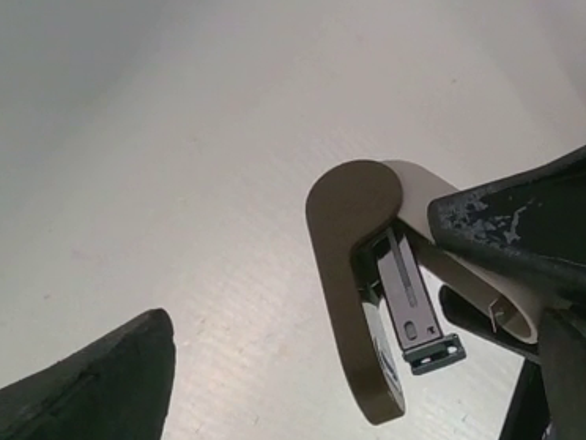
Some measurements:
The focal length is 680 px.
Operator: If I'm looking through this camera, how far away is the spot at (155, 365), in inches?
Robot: The z-distance from the camera to the spot at (155, 365) is 5.3 inches.
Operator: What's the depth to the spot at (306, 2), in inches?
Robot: In this image, the depth of the spot at (306, 2) is roughly 12.3 inches.
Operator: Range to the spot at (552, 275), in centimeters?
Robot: In camera coordinates, the spot at (552, 275) has a depth of 13.5 centimeters.
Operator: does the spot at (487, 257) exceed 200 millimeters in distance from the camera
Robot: no
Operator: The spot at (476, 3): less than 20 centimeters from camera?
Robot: no
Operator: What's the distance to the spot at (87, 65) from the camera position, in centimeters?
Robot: The camera sees the spot at (87, 65) at a depth of 24.9 centimeters.
